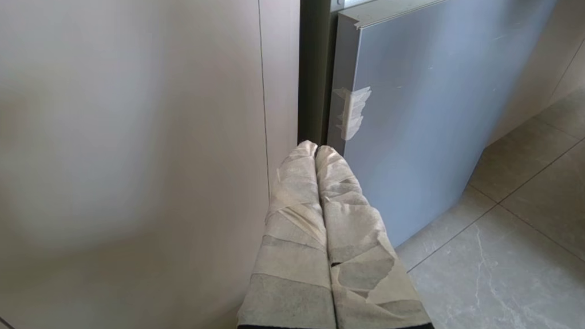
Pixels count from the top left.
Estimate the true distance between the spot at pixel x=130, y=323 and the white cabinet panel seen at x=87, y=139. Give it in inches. 16.8 inches
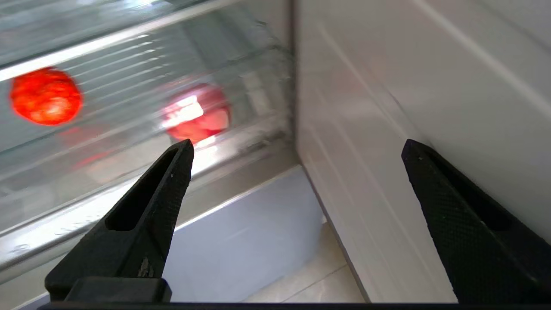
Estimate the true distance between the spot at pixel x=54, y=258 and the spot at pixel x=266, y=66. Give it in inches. 15.2 inches
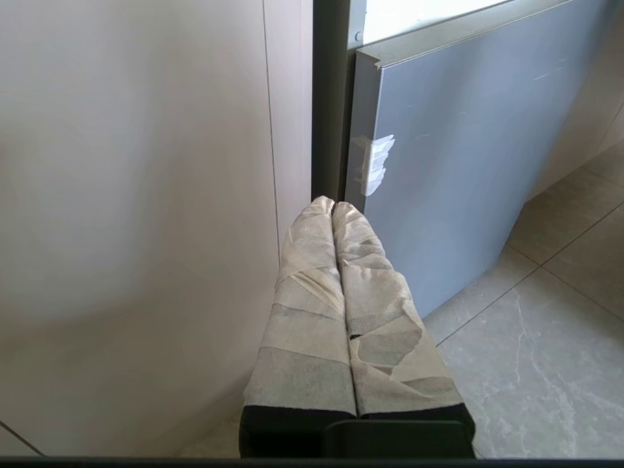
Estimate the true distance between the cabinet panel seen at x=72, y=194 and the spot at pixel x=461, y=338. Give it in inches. 39.8 inches
